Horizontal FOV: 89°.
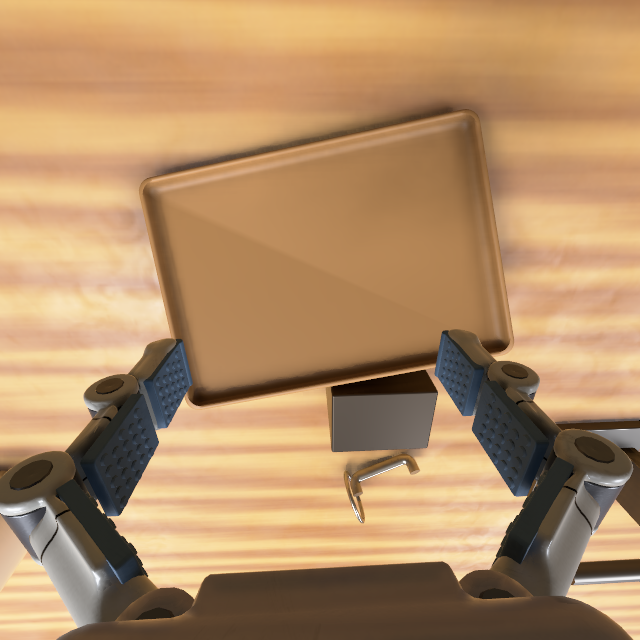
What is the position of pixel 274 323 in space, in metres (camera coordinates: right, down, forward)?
(-0.034, 0.003, 0.241)

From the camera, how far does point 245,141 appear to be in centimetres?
23.1

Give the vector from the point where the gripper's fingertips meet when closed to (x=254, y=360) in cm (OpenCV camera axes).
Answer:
(-4.7, 1.5, 10.4)

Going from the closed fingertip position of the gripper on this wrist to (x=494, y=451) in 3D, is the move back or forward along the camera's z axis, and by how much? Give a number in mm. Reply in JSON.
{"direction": "back", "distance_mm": 38}

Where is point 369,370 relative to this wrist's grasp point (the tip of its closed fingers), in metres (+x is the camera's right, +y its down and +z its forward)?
(0.039, 0.022, 0.099)

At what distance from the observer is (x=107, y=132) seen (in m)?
0.225

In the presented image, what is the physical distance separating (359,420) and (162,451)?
248 mm

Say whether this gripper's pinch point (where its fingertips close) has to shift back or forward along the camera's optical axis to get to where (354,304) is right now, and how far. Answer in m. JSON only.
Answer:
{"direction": "forward", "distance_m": 0.099}

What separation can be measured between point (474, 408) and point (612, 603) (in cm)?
81.5

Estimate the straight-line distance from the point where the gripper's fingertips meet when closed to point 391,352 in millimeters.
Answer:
115

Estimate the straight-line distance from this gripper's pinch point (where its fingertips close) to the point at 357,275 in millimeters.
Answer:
112

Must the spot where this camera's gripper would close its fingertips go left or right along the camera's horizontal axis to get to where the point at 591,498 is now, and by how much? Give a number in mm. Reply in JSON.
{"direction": "right", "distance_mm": 65}

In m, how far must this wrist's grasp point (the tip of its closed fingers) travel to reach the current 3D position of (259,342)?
0.112

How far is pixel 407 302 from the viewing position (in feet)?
0.776

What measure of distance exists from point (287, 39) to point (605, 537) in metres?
0.730

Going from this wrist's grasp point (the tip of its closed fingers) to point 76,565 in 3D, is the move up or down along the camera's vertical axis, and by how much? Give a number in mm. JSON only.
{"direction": "down", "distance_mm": 32}

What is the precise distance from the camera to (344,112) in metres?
0.226

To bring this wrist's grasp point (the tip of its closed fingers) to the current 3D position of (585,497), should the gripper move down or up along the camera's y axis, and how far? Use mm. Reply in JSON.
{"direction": "down", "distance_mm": 25}

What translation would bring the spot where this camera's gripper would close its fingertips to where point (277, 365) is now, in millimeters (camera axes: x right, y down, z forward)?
(-30, 19, 104)

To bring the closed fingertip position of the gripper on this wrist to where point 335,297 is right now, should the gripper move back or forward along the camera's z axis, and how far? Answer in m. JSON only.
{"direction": "forward", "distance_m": 0.099}
